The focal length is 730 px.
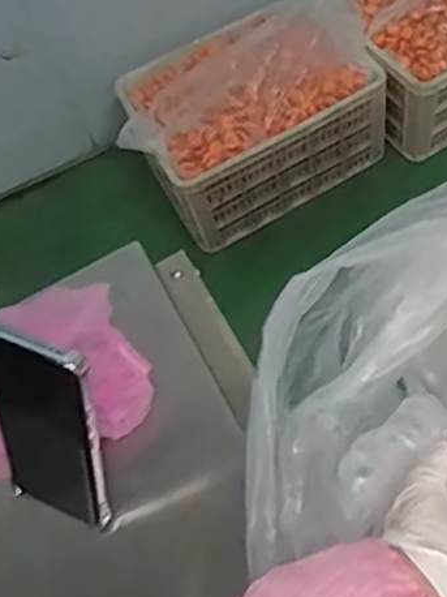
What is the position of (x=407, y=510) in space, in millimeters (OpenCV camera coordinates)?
(106, 119, 434)

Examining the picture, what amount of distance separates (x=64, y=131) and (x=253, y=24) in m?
0.563

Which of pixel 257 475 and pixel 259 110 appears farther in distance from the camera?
pixel 259 110

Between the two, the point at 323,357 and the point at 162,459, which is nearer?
the point at 323,357

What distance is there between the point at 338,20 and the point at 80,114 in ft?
2.128

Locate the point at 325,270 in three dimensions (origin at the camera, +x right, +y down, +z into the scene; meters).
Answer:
(0.070, -0.020, 0.504)

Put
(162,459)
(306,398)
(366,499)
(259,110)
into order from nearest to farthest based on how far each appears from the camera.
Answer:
(366,499), (306,398), (162,459), (259,110)

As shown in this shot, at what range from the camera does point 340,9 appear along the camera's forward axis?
55.59 inches

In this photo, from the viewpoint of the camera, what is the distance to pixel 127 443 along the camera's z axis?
0.647m

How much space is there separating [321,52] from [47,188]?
2.458 feet

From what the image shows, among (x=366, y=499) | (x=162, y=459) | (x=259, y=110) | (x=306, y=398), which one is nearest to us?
(x=366, y=499)

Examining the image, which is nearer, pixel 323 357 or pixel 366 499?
pixel 366 499

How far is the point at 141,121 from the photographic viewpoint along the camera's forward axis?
1.414 m

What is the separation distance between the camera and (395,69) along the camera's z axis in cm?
142.3

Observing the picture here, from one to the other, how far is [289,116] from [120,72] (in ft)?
1.530

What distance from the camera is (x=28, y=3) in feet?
4.351

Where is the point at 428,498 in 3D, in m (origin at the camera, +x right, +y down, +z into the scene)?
(0.118, 0.113, 0.434)

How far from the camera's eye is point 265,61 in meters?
1.362

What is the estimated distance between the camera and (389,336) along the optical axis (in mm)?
535

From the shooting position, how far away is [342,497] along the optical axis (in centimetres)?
46.2

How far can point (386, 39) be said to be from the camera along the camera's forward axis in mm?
1448

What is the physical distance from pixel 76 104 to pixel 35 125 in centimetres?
10.2

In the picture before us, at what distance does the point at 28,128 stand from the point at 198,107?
50.2cm
